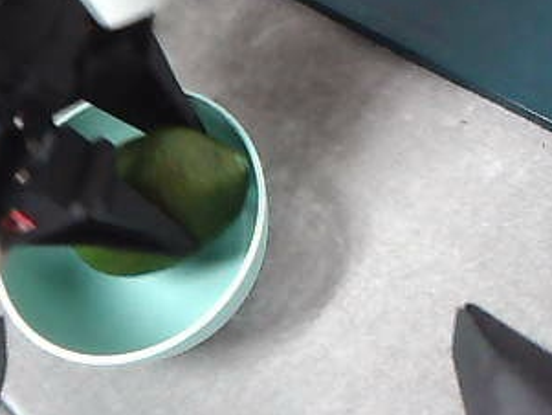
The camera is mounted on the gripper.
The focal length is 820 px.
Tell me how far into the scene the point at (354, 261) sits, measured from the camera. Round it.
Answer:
14 inches
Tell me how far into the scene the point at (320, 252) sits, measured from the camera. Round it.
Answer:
15 inches
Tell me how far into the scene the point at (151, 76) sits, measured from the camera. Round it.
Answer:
12 inches
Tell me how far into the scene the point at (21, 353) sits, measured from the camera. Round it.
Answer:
15 inches
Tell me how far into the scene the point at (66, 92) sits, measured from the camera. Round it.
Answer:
11 inches
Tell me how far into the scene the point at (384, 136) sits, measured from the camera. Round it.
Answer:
15 inches
